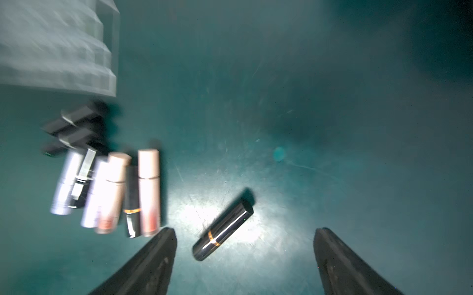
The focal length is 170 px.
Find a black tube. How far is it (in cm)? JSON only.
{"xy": [232, 219], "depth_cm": 17.7}
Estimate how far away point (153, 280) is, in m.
0.066
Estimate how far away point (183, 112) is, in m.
0.198
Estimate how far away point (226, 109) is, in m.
0.189
